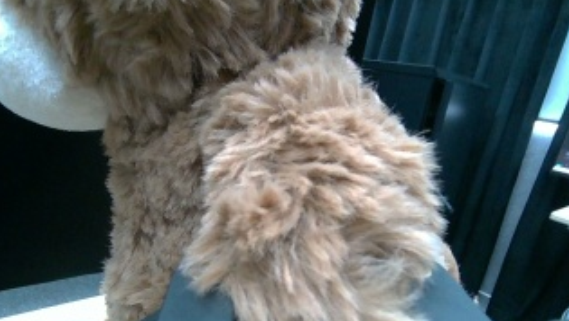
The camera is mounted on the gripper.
At what distance from the camera does the surface at (519, 267) appear? Roughly is fine. 1.9m from the camera.
Where along the depth axis is the surface at (465, 251), counting from the camera? Roughly is fine. Maybe 2.1m.
What depth would a depth sensor at the camera report for the surface at (530, 67)? Roughly is fine. Approximately 1.9m.
Between the surface at (400, 179) and the surface at (400, 33), how much farther out is the latter? Roughly is fine. It's 2.2m deeper.
